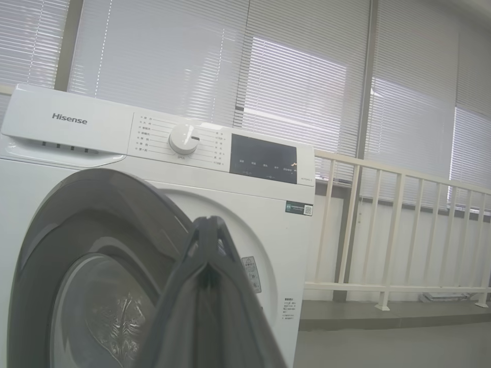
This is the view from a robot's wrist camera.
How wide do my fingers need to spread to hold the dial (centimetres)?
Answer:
5.3 cm.
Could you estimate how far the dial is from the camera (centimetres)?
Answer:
44.3 cm.
